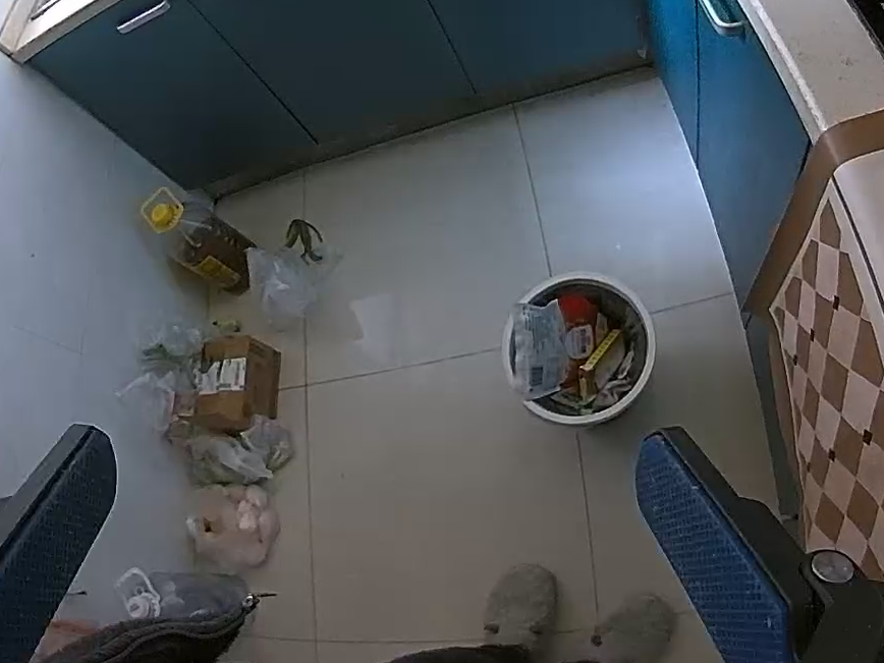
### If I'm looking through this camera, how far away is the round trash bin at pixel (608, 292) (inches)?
That's 38.8 in.

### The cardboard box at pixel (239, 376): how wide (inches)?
7.1 in, roughly.

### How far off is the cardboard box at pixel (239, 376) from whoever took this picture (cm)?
Close to 134.7 cm.

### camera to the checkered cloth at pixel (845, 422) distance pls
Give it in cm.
It's about 41.4 cm away.

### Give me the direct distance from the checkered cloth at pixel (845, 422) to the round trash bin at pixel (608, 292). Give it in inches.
Close to 22.7 in.

